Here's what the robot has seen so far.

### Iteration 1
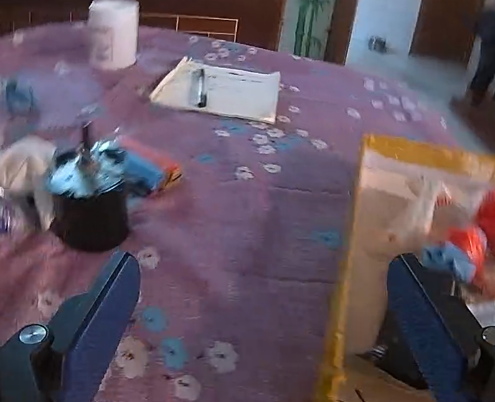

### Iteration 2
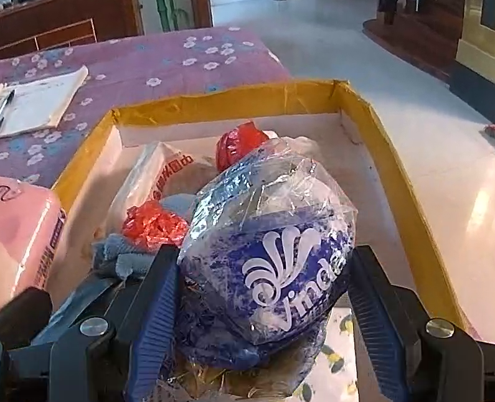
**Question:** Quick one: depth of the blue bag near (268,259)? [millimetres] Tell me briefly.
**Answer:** About 106 millimetres.

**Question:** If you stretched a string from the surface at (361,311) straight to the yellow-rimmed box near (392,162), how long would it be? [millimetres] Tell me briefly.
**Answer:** About 144 millimetres.

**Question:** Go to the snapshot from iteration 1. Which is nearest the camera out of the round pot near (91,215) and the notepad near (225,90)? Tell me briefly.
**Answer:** The round pot is the nearer one.

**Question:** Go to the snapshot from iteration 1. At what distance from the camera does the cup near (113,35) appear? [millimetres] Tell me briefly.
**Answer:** About 549 millimetres from the camera.

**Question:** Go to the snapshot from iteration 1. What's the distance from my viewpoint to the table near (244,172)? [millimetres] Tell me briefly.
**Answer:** It's about 383 millimetres away.

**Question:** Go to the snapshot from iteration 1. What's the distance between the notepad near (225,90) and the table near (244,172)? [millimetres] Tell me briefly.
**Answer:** The distance is about 214 millimetres.

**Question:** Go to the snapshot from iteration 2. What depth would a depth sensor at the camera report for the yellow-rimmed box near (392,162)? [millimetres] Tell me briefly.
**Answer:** Roughly 223 millimetres from the viewpoint.

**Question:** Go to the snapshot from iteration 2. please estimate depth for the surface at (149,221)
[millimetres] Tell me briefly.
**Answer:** Looks like 201 millimetres.

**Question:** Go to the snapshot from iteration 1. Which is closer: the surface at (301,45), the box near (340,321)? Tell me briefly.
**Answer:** It looks like the box near (340,321) is nearer.

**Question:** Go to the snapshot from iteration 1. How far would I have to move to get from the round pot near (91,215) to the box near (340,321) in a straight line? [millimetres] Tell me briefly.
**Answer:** Roughly 177 millimetres in a straight line.

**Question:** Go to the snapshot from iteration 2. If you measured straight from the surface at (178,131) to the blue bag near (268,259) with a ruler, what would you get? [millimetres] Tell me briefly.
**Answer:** Close to 263 millimetres.

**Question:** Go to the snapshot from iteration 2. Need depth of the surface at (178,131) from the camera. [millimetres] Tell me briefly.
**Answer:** Approximately 346 millimetres.

